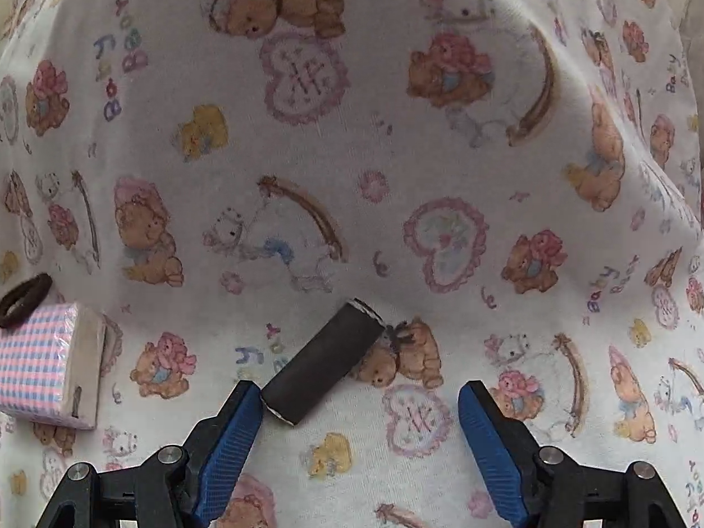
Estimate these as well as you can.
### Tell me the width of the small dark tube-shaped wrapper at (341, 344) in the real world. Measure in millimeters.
17 millimeters

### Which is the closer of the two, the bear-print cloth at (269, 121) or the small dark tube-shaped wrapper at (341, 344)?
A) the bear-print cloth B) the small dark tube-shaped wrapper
A

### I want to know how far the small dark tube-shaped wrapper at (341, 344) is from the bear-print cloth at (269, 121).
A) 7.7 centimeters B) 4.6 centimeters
A

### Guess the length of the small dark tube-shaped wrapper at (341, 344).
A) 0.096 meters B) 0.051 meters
B

